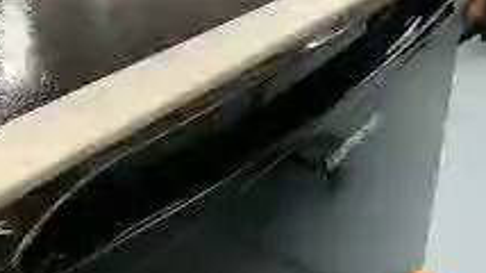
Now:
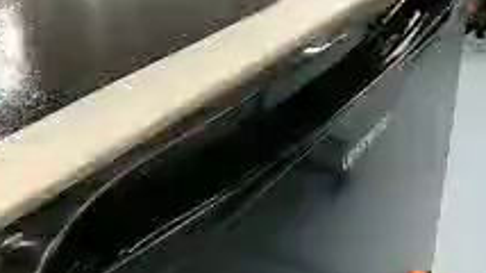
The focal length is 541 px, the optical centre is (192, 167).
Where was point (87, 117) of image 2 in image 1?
[75, 111]
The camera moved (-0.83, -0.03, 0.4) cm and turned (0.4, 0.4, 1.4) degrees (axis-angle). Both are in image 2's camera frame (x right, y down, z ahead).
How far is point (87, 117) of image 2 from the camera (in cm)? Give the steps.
Same point in image 1: (75, 111)
Lens distortion: small
Without the rotation = (75, 111) rotated by (-0.4, -0.4, -1.4) degrees = (70, 118)
Disparity in x = 70 - 87 = -17 px
Pixels from centre = 70 - 192 = -122 px
Depth = (focal length * move right - pixels from centre * move ahead) / disparity = (541 * (-0.83) - (-122) * 0.4) / (-17) = (-449.03 - (-48.8)) / (-17) = -400.23 / (-17) = 23.5 cm
